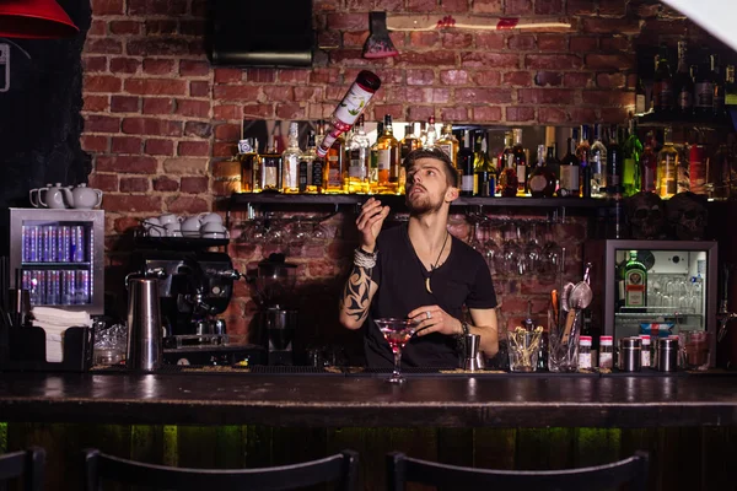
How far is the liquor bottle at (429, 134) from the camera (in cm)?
429.3
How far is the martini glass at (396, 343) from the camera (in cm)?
244.3
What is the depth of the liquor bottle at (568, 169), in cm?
418.8
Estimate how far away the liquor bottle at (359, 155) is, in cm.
415.2
